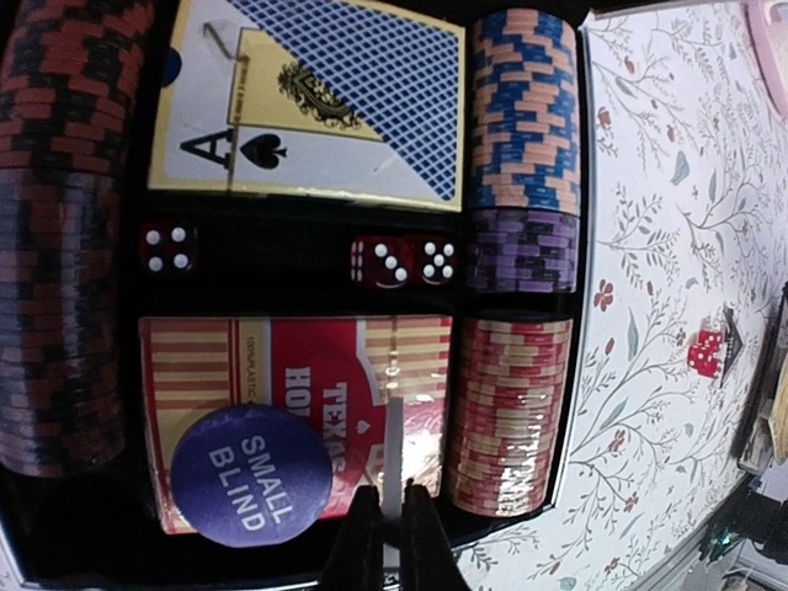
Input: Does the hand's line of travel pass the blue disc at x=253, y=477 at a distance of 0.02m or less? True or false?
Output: false
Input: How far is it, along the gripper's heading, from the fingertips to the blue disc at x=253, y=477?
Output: The forward offset of the blue disc at x=253, y=477 from the gripper's fingertips along the tool axis is 9mm.
